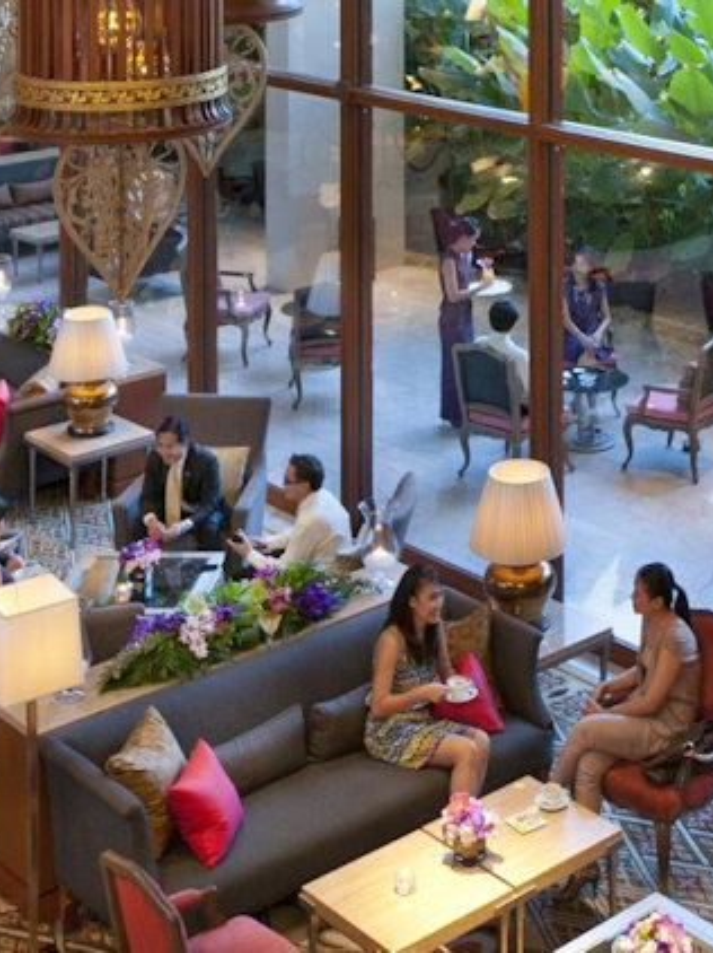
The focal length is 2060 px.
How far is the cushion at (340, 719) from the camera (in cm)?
878.1
